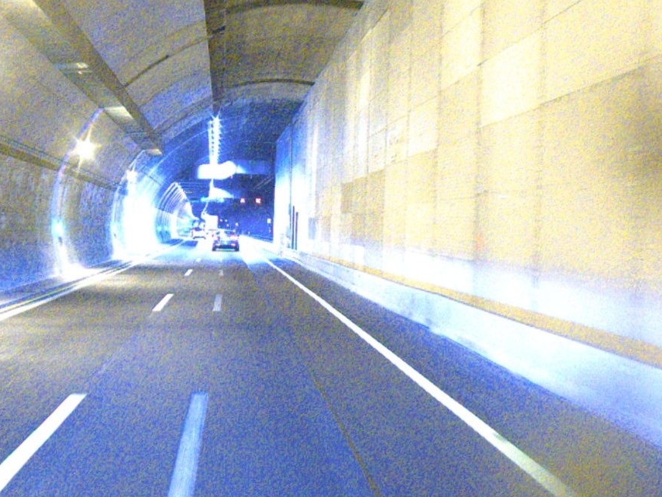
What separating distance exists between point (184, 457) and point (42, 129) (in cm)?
2367

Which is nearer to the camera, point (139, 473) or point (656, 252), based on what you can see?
point (139, 473)

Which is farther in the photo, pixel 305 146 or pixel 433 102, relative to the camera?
pixel 305 146

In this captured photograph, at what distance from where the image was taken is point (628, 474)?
8051 mm

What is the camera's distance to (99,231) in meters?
50.7

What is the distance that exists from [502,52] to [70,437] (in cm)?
1141

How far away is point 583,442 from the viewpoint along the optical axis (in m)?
9.16

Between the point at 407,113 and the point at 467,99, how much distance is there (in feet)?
23.4

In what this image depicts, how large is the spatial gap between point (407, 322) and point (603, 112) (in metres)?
8.34

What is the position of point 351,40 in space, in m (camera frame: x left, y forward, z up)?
(-0.72, 42.19, 6.81)

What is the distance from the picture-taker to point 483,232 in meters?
19.7

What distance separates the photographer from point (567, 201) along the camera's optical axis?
1485 cm

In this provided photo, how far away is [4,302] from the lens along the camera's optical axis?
2424 centimetres

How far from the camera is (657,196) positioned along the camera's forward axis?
462 inches

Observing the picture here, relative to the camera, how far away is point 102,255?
50425mm

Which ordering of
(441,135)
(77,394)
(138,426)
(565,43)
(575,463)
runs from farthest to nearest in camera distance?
1. (441,135)
2. (565,43)
3. (77,394)
4. (138,426)
5. (575,463)

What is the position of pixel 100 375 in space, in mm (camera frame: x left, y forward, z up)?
(2444, 12912, -1278)

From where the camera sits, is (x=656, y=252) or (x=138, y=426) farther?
(x=656, y=252)

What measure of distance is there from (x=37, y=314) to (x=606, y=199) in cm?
1172

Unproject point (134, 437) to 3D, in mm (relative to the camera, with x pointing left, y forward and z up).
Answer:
(1456, 9067, -1332)

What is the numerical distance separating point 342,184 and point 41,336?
1067 inches

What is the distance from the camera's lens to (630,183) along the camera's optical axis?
12.6 m

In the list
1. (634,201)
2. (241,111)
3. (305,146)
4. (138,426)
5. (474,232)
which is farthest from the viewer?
(241,111)
